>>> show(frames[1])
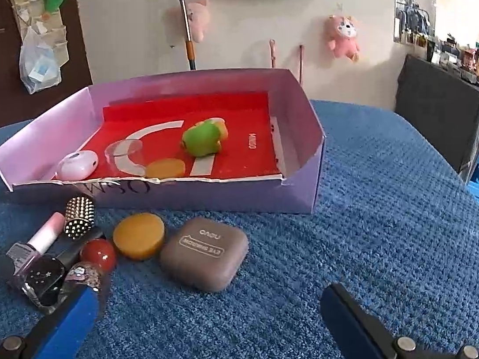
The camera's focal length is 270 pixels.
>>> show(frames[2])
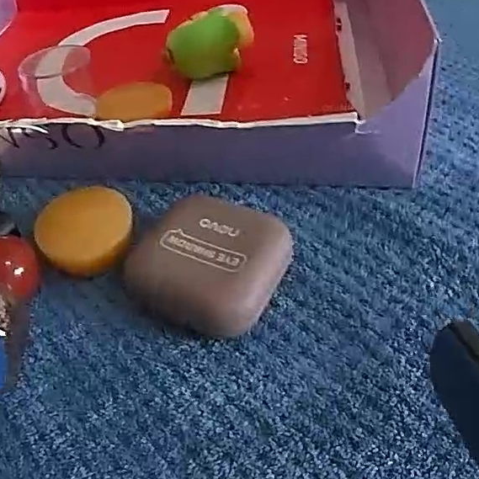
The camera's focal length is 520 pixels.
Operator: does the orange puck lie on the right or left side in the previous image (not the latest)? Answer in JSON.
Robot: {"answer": "left"}
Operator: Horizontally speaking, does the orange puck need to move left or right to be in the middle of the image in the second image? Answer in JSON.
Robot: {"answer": "right"}
